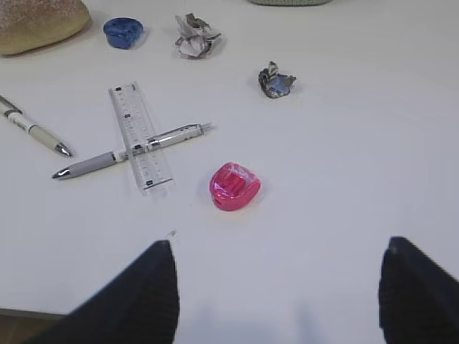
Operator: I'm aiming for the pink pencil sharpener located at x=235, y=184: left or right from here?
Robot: Left
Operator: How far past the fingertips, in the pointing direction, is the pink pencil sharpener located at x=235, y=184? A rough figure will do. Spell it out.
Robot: Two hundred thirty-four millimetres
